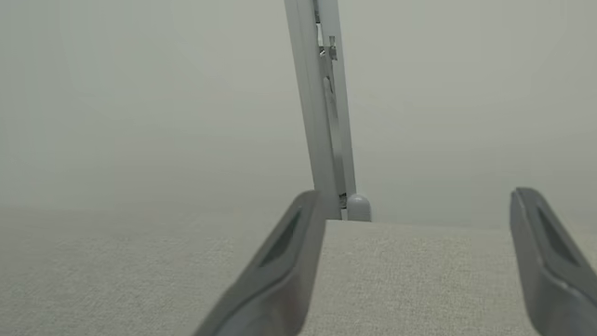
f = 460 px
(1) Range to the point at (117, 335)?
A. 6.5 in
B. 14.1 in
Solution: B
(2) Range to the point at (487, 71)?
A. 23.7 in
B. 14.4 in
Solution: A
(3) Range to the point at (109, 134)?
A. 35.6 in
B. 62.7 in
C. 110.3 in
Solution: A
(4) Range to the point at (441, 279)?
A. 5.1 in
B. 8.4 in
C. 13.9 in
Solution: C
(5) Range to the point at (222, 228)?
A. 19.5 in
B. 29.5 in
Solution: A
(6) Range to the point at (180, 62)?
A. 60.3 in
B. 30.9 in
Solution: B
